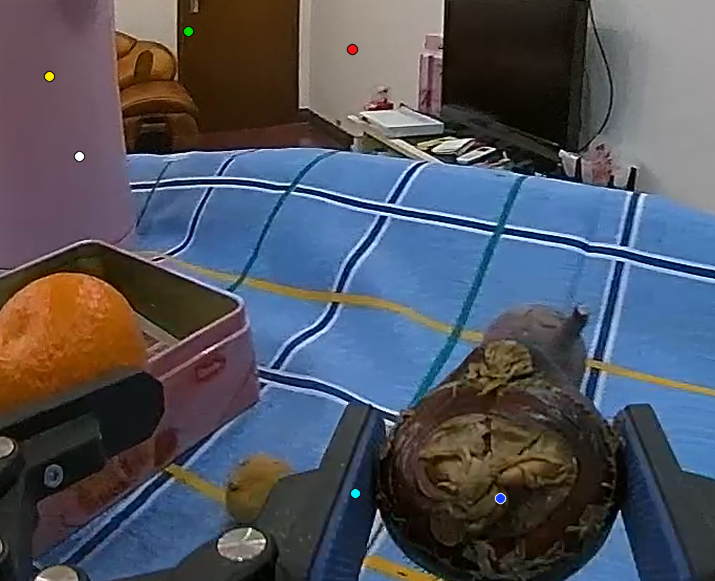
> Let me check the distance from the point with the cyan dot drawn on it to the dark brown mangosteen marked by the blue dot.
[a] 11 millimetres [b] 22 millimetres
b
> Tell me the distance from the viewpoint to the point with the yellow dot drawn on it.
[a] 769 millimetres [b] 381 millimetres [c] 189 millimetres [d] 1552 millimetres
b
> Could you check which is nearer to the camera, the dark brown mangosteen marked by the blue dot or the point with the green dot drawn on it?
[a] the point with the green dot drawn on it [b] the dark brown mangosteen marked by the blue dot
b
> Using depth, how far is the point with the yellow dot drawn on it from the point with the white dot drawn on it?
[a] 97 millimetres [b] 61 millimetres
b
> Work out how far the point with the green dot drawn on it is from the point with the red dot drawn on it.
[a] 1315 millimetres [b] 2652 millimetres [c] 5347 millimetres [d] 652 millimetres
a
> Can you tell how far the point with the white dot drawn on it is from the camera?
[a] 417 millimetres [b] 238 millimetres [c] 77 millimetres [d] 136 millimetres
a
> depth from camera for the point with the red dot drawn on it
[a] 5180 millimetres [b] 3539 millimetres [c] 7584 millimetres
b
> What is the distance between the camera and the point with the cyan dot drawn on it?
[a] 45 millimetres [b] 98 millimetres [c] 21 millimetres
b
